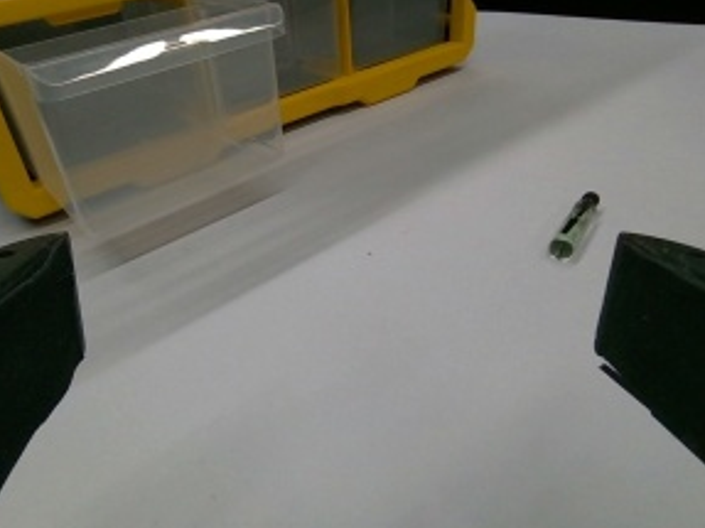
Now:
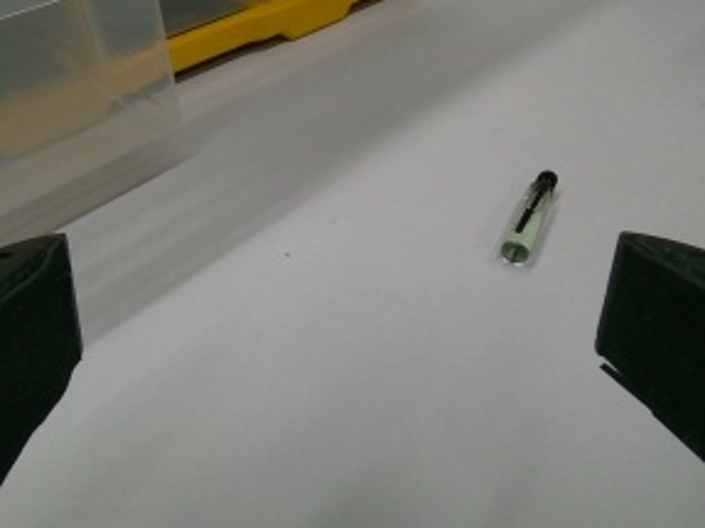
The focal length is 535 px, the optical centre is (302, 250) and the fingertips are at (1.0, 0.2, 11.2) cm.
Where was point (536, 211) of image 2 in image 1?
[580, 220]
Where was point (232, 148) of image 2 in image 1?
[321, 182]
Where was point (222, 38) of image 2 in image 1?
[311, 102]
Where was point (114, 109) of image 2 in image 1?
[227, 153]
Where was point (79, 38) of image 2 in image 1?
[201, 96]
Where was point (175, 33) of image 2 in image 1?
[281, 94]
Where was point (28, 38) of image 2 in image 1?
[160, 97]
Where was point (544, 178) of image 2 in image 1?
[587, 197]
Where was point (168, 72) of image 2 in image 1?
[278, 123]
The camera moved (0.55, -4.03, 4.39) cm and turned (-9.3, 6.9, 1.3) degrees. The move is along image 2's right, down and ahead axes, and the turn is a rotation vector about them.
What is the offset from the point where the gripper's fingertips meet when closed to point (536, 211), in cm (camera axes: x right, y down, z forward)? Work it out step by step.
In image 1: (580, 220)
Lens distortion: small
Corrected for the turn = (580, 220) rotated by (9.3, -6.9, -1.3) degrees = (506, 130)
Disparity in y = 130 - 211 = -81 px
Pixels from centre = 130 - 250 = -120 px
Depth = (focal length * move down - pixels from centre * move ahead) / disparity = (535 * (-4.03) - (-120) * 4.39) / (-81) = (-2156.05 - (-526.8)) / (-81) = -1629.25 / (-81) = 20.1 cm
Right of the camera = (x - centre x) * depth / focal length = (536 - 302) * 20.1 / 535 = 8.8 cm
Down from the camera = (y - centre y) * depth / focal length = (211 - 250) * 20.1 / 535 = -1.5 cm
Offset = (right, down, depth) - fingertips = (8.8, -1.5, 20.1) - (1.0, 0.2, 11.2) = (7.8, -1.7, 8.9) cm
Between the fingers? no
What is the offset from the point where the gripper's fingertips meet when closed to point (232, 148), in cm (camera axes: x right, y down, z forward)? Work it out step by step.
In image 1: (321, 182)
Lens distortion: small
Corrected for the turn = (321, 182) rotated by (9.3, -6.9, -1.3) degrees = (253, 91)
Disparity in y = 91 - 148 = -57 px
Pixels from centre = 91 - 250 = -159 px
Depth = (focal length * move down - pixels from centre * move ahead) / disparity = (535 * (-4.03) - (-159) * 4.39) / (-57) = (-2156.05 - (-698.01)) / (-57) = -1458.04 / (-57) = 25.6 cm
Right of the camera = (x - centre x) * depth / focal length = (232 - 302) * 25.6 / 535 = -3.3 cm
Down from the camera = (y - centre y) * depth / focal length = (148 - 250) * 25.6 / 535 = -4.9 cm
Offset = (right, down, depth) - fingertips = (-3.3, -4.9, 25.6) - (1.0, 0.2, 11.2) = (-4.3, -5.1, 14.4) cm
Between the fingers? no
